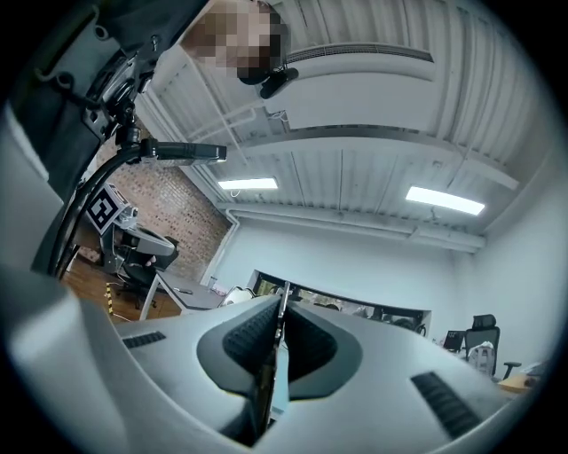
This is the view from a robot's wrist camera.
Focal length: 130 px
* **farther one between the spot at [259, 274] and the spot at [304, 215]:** The spot at [259, 274].
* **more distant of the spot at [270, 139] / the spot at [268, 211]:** The spot at [268, 211].
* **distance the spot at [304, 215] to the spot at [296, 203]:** 2ft.
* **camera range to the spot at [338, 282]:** 7ft.
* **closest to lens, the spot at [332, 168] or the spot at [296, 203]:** The spot at [332, 168].
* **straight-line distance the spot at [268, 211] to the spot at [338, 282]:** 6ft.
